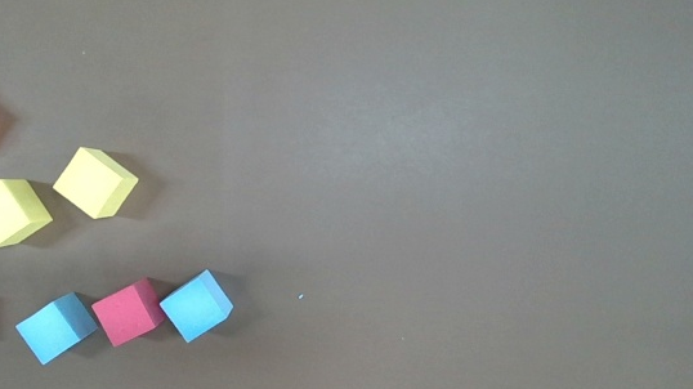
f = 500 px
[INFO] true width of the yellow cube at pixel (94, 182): 0.076 meters
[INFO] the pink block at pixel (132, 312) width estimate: 0.073 meters
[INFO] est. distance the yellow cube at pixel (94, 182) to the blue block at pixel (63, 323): 0.179 meters
